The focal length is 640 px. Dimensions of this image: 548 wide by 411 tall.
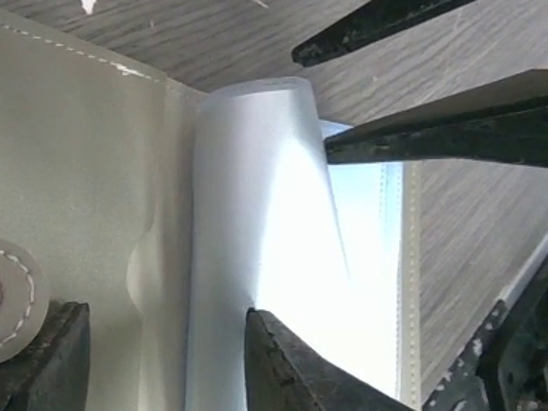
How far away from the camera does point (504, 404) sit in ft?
1.05

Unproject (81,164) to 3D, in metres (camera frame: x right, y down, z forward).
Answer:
(-0.047, -0.010, 0.152)

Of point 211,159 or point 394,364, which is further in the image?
point 394,364

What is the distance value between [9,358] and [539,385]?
31.5 centimetres

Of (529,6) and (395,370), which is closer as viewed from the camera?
(395,370)

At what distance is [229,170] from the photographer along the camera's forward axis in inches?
6.19

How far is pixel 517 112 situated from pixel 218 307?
0.08 m

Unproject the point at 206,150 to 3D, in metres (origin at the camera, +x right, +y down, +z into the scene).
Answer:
(-0.017, -0.014, 0.162)

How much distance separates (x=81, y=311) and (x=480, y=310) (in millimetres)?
239

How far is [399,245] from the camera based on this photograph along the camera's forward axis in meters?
0.26

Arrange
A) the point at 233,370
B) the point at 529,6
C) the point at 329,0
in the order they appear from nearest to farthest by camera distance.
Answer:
1. the point at 233,370
2. the point at 329,0
3. the point at 529,6

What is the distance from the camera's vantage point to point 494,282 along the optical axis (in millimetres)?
340

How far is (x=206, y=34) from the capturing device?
18.9cm

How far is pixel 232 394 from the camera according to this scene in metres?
0.15

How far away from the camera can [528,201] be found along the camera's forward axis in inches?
14.96

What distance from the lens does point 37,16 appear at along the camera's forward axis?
14.5 centimetres
